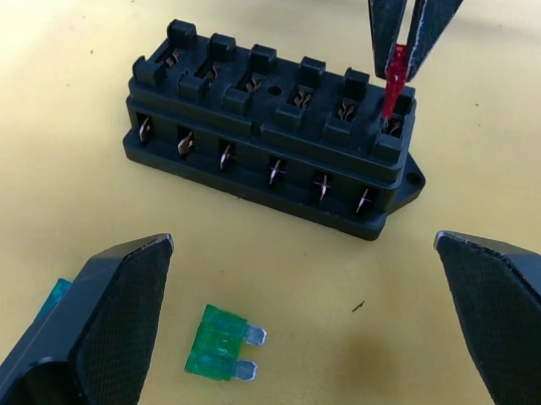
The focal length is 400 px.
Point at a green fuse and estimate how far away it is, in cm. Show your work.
Position in the image: (221, 342)
Edge pixels: (217, 379), (238, 316)
Apparent size = √((238 − 217)² + (379 − 316)²) = 66 px
Real size ≈ 1.7 cm
Distance from the camera = focal length × real size / apparent size = 400 × 1.7 / 66 = 10.3 cm
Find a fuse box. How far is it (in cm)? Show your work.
Position in the image: (266, 149)
Edge pixels: (129, 83), (421, 173)
Apparent size = √((421 − 129)² + (173 − 83)²) = 306 px
Real size ≈ 10.6 cm
Distance from the camera = focal length × real size / apparent size = 400 × 10.6 / 306 = 13.9 cm
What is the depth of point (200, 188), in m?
0.145
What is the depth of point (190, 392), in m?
0.104
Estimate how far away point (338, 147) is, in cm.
12.2
